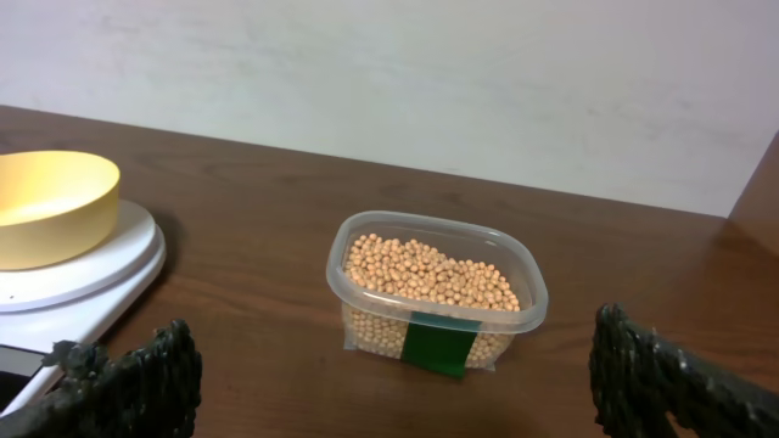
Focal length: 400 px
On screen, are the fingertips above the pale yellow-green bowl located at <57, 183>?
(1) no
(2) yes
1
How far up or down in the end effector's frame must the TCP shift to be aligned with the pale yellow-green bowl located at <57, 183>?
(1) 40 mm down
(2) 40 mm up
1
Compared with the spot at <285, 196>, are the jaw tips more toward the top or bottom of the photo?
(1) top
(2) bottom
2
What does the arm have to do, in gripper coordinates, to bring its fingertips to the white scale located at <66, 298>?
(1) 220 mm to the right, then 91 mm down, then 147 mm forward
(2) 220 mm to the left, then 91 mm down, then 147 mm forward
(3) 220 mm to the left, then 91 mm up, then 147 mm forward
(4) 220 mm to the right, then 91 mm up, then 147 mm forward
2
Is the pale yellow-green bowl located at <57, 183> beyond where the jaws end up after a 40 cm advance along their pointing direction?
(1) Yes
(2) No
2
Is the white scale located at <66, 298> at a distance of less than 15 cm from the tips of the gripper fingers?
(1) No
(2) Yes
1
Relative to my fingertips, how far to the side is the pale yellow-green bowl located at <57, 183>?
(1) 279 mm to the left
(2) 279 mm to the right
1
